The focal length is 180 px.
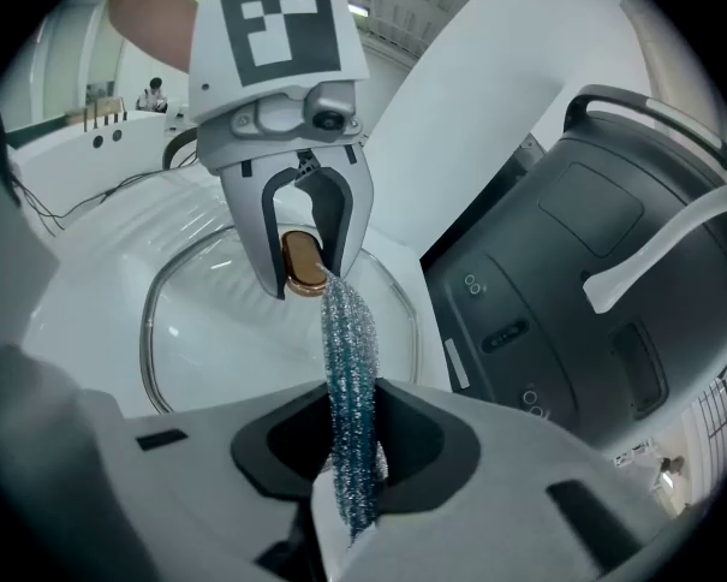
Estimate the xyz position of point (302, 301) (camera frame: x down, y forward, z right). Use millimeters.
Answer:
(12, 206, -72)

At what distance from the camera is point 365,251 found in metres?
0.310

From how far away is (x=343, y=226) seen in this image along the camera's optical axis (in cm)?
13.3

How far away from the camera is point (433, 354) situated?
20.7 cm

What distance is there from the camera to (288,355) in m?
0.160

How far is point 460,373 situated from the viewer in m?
0.306

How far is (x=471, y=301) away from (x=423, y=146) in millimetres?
308

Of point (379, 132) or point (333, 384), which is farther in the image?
point (379, 132)

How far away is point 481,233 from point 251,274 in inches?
17.57

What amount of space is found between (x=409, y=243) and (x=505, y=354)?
0.300 meters

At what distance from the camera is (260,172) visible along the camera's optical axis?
89 millimetres

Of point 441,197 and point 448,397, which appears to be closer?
point 448,397

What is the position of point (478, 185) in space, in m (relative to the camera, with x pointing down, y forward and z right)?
(-0.214, 0.303, 0.236)

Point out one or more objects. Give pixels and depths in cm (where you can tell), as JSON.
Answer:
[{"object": "large dark grey appliance", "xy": [572, 227]}, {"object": "glass", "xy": [210, 325]}, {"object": "knob", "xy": [298, 263], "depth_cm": 13.5}]

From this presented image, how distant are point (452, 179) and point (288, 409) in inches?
16.31

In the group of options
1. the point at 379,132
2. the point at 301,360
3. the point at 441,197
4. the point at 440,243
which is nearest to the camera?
the point at 301,360

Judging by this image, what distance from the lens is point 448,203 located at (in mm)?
339

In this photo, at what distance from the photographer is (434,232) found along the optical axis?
0.392m
